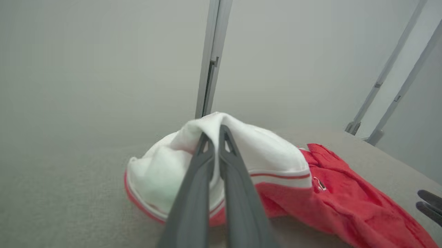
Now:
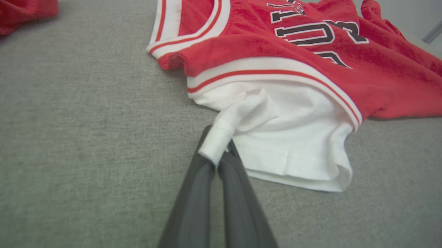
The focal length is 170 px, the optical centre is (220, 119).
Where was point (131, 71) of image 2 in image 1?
out of view
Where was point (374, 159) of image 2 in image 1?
out of view
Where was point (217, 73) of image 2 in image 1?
out of view
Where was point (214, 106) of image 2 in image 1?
out of view
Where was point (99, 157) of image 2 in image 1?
out of view
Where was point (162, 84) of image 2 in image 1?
out of view
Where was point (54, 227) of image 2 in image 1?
out of view
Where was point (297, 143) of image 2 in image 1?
out of view
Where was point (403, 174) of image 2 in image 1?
out of view
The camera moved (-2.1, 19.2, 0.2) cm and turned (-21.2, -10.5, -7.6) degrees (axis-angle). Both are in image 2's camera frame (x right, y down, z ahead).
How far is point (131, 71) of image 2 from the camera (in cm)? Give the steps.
Match in image 1: out of view, so can't triangulate
Estimated depth: about 13.3 cm
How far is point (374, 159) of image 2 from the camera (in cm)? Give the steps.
Match in image 1: out of view, so can't triangulate
Estimated depth: about 13.3 cm
